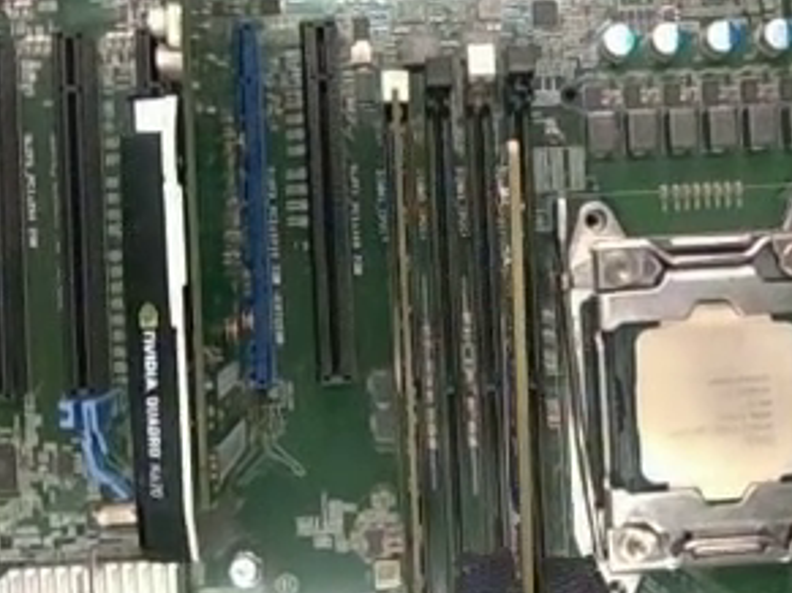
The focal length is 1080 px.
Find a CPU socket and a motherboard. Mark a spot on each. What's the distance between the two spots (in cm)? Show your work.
CPU socket: pixel (719, 428), depth ~ 26.8 cm
Motherboard: pixel (278, 205), depth ~ 27.2 cm
Difference across the image ~ 12.4 cm
Depth difference = 27.2 - 26.8 = 0.4 cm
Distance = sqrt(difference across the image**2 + depth difference**2) = sqrt(12.4**2 + 0.4**2) = 12.4 cm
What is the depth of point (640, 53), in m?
0.277
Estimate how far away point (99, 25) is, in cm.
27.2
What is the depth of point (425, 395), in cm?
27.1
